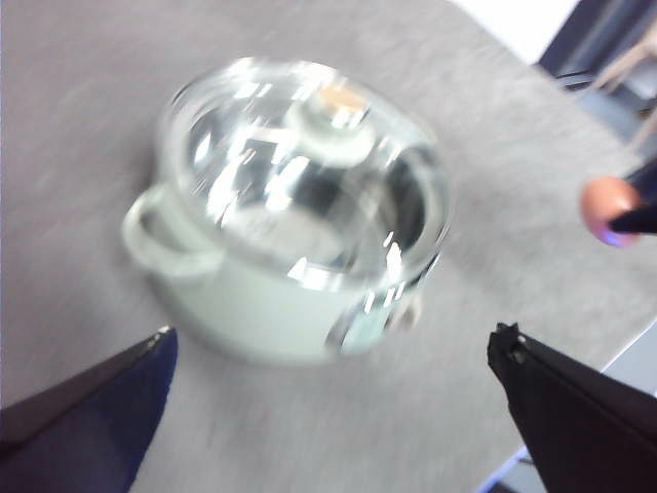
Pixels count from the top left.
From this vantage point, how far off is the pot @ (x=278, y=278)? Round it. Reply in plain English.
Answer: About 0.30 m.
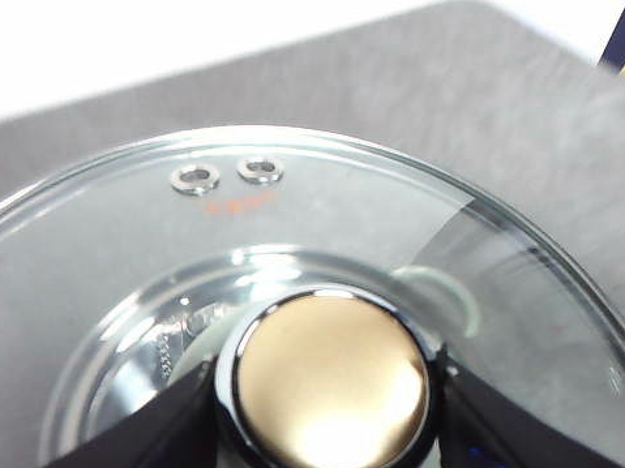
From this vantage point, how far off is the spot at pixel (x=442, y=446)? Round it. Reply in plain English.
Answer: About 0.11 m.
